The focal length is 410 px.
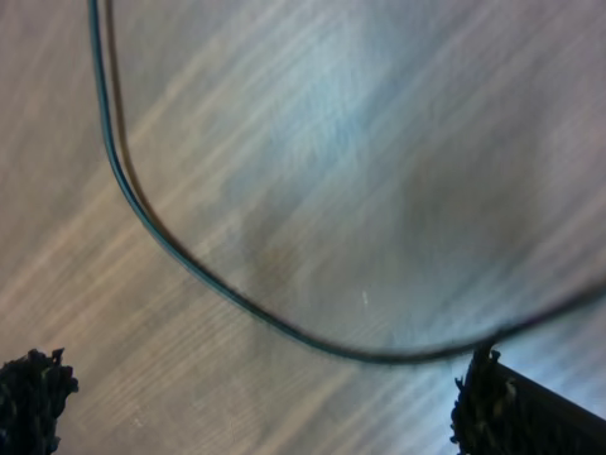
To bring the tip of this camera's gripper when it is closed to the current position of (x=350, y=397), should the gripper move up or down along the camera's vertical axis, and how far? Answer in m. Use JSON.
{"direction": "down", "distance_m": 0.052}

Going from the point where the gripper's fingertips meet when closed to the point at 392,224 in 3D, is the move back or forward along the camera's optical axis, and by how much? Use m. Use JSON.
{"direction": "forward", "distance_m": 0.099}

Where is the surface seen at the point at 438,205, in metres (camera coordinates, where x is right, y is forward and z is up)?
(0.060, 0.189, 0.010)

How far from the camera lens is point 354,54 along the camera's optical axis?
7.20 inches

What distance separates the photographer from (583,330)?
0.616ft

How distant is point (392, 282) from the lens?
19.8 centimetres

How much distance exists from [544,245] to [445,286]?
0.145 ft

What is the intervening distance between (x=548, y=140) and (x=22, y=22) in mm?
266

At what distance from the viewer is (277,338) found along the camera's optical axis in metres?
0.212

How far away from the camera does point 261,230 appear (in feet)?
0.668

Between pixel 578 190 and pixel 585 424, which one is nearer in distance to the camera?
pixel 585 424

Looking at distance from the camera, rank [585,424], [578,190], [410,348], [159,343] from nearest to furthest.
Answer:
1. [585,424]
2. [578,190]
3. [410,348]
4. [159,343]

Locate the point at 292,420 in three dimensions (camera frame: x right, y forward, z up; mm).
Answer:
(-6, 219, -103)

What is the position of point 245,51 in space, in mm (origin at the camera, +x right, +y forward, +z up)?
(-27, 190, 83)

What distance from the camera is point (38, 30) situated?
0.676 feet

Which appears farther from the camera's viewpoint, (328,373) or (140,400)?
(140,400)

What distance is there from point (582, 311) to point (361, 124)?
12.5 cm

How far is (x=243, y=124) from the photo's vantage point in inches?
7.72

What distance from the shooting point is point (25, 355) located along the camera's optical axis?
9.59 inches

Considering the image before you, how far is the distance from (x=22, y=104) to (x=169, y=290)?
5.28 inches

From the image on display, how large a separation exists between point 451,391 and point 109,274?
18.9cm

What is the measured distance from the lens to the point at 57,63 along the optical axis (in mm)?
207

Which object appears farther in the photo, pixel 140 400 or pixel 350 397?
pixel 140 400

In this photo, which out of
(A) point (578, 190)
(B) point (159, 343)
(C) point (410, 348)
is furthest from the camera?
(B) point (159, 343)

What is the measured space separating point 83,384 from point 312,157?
0.642ft

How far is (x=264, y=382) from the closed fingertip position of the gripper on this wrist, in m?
0.133

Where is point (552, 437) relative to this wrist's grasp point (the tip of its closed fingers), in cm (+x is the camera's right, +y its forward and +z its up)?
(4.9, -2.4, 0.0)
